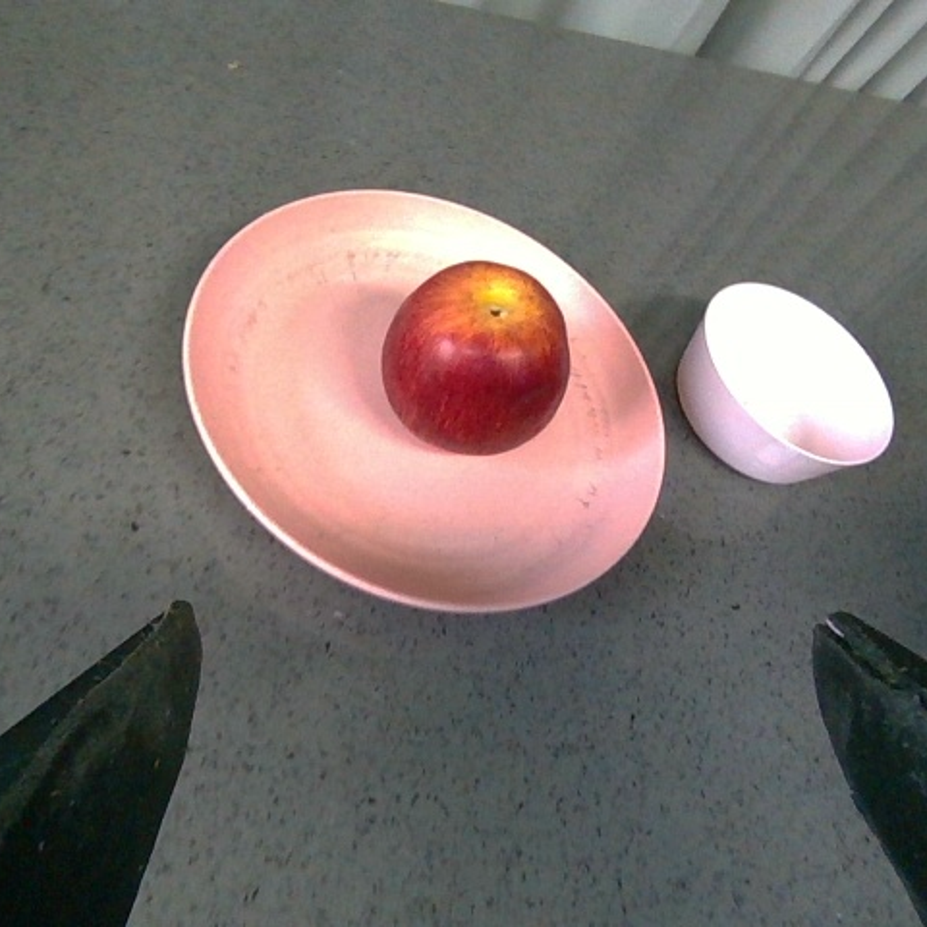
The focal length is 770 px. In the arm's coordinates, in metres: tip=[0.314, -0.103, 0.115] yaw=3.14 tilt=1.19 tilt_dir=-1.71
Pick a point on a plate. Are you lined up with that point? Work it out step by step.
Plate: at (414, 522)
Where the gripper would land if lowered vertically: (252, 873)
Error right in the image ≈ 0.046 m
Error up in the image ≈ 0.135 m
Image right, in the arm's axes = (cos(yaw), sin(yaw)) = (cos(3.14), sin(3.14)) = (-1.000, 0.002)
Image up, in the arm's axes = (-sin(yaw), cos(yaw)) = (-0.002, -1.000)
Move = error right * image right + error up * image up = 0.046 * (-1.000, 0.002) + 0.135 * (-0.002, -1.000) = (-0.046, -0.135) m
Goal = tip + move = (0.314, -0.103) + (-0.046, -0.135) = (0.268, -0.238) m
Length of the move = sqrt((-0.046)^2 + (-0.135)^2) = 0.143 m
Lined up (within 0.02 m)? 0.143 >= 0.02, so no
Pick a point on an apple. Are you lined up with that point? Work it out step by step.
Apple: at (477, 346)
Where the gripper would land if lowered vertically: (252, 873)
Error right in the image ≈ 0.047 m
Error up in the image ≈ 0.175 m
Image right, in the arm's axes = (cos(yaw), sin(yaw)) = (cos(3.14), sin(3.14)) = (-1.000, 0.002)
Image up, in the arm's axes = (-sin(yaw), cos(yaw)) = (-0.002, -1.000)
Move = error right * image right + error up * image up = 0.047 * (-1.000, 0.002) + 0.175 * (-0.002, -1.000) = (-0.047, -0.175) m
Goal = tip + move = (0.314, -0.103) + (-0.047, -0.175) = (0.267, -0.278) m
Length of the move = sqrt((-0.047)^2 + (-0.175)^2) = 0.181 m
Lined up (within 0.02 m)? 0.181 >= 0.02, so no
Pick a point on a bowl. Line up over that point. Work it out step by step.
Bowl: at (783, 391)
Where the gripper would land if lowered vertically: (252, 873)
Error right in the image ≈ 0.264 m
Error up in the image ≈ 0.267 m
Image right, in the arm's axes = (cos(yaw), sin(yaw)) = (cos(3.14), sin(3.14)) = (-1.000, 0.002)
Image up, in the arm's axes = (-sin(yaw), cos(yaw)) = (-0.002, -1.000)
Move = error right * image right + error up * image up = 0.264 * (-1.000, 0.002) + 0.267 * (-0.002, -1.000) = (-0.265, -0.266) m
Goal = tip + move = (0.314, -0.103) + (-0.265, -0.266) = (0.049, -0.369) m
Length of the move = sqrt((-0.265)^2 + (-0.266)^2) = 0.375 m
Lined up before the move (within 0.02 m)? 0.375 >= 0.02, so no
